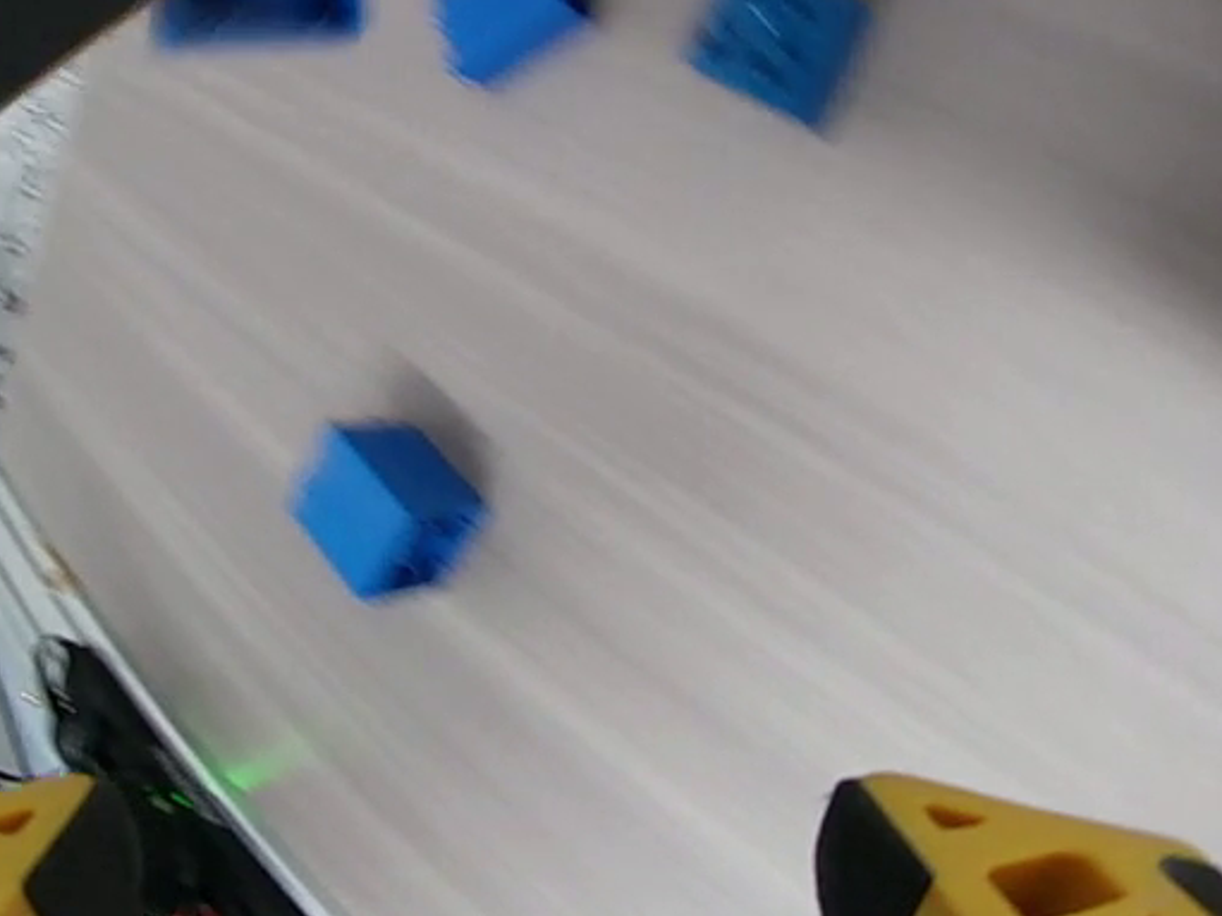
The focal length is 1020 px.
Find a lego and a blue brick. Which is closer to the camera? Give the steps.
Lego: at (783, 32), depth ≈ 20.4 cm
Blue brick: at (383, 505), depth ≈ 25.7 cm
Compare the depths: 20.4 < 25.7
Closer to the camera: lego
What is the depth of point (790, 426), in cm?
22.0
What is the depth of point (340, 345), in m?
0.31
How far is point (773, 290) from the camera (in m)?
0.22
